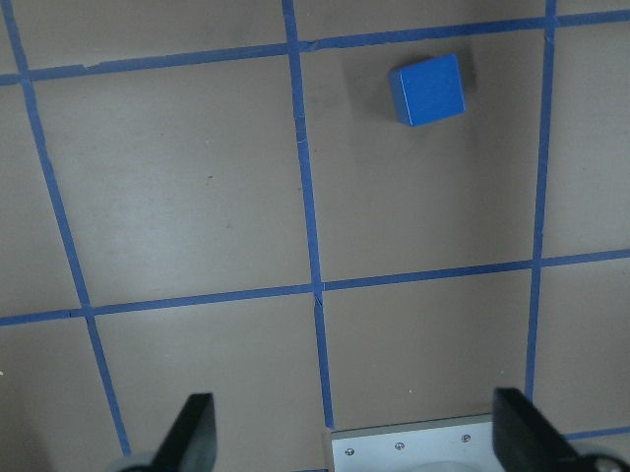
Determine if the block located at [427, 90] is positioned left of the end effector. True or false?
false
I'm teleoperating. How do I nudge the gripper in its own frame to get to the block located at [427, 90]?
3.2 inches to the right, 6.1 inches up and 9.7 inches forward
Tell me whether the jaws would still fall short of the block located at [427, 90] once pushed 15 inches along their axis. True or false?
false
